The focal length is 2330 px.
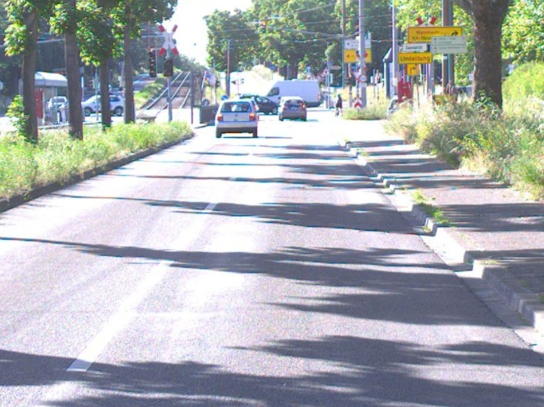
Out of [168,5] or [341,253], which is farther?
[168,5]

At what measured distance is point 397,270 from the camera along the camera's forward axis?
20.0 meters

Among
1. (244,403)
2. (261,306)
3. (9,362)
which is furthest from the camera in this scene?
(261,306)

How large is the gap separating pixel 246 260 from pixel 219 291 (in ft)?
10.3

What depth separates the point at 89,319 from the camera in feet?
51.3

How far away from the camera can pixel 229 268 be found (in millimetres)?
20393

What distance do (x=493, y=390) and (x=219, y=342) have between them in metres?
2.62

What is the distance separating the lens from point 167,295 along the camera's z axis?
1744 centimetres

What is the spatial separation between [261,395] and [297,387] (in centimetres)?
52

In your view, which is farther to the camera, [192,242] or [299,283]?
[192,242]

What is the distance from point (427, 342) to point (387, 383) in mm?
2106

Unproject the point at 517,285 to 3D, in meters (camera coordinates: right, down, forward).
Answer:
(1.90, 0.63, 18.05)

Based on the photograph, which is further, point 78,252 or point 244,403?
point 78,252

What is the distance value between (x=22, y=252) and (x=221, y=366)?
31.8ft

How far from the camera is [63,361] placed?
1327 cm

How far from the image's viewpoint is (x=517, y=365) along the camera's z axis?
1311 centimetres

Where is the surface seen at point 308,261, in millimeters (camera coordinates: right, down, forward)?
(331, 520, 21215)

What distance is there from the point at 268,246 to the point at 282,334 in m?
8.86

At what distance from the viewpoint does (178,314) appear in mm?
16076

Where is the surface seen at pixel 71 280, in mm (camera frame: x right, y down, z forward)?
(-1618, 618, 18879)

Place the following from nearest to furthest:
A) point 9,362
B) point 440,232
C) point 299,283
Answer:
1. point 9,362
2. point 299,283
3. point 440,232

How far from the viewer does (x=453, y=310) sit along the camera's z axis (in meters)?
16.3

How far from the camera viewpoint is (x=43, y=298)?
1744 centimetres
